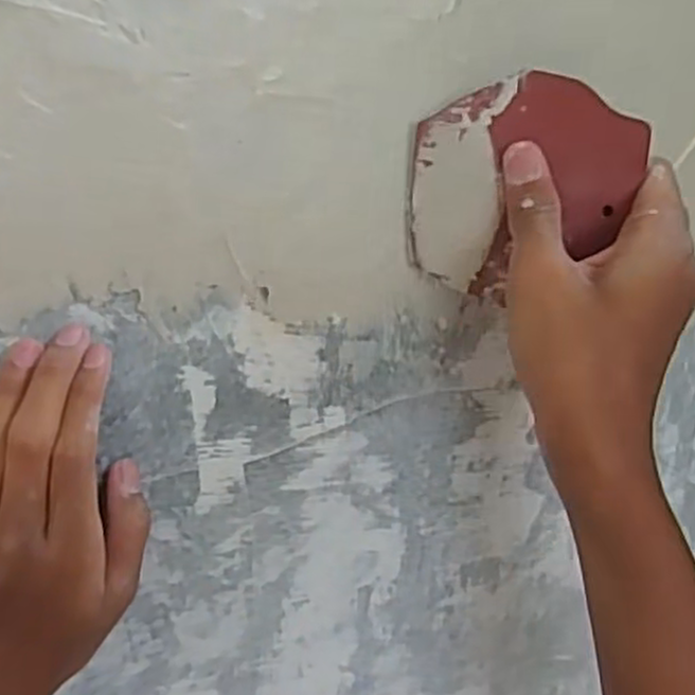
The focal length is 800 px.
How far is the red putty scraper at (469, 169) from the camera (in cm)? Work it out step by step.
Endpoints: (408, 169), (649, 169)
Actual size ≈ 10.1 cm
Apparent size = 649 - 408 = 241 px
Depth = focal length * actual size / apparent size = 800 * 10.1 / 241 = 33.5 cm
